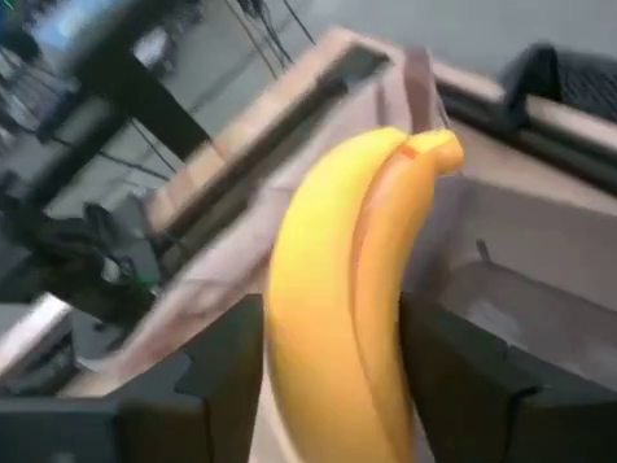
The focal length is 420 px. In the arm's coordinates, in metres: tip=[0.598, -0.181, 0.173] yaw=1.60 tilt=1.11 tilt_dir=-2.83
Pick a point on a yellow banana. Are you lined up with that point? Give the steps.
Yellow banana: at (355, 298)
Going straight down, the gripper lands at: (331, 308)
Offset right in the image: about 0.012 m
Offset up in the image: about -0.006 m, ignoring height (the point only appears above the landing spot because of the viewpoint)
Image right, in the arm's axes = (cos(yaw), sin(yaw)) = (cos(1.60), sin(1.60)) = (-0.029, 1.000)
Image up, in the arm's axes = (-sin(yaw), cos(yaw)) = (-1.000, -0.029)
Move = offset right * image right + offset up * image up = 0.012 * (-0.029, 1.000) + (-0.006) * (-1.000, -0.029) = (0.006, 0.012) m
New position = tip + move = (0.598, -0.181) + (0.006, 0.012) = (0.604, -0.169) m
Length of the move = sqrt(0.006^2 + 0.012^2) = 0.013 m
Lined up (within 0.02 m)? 0.013 < 0.02, so yes
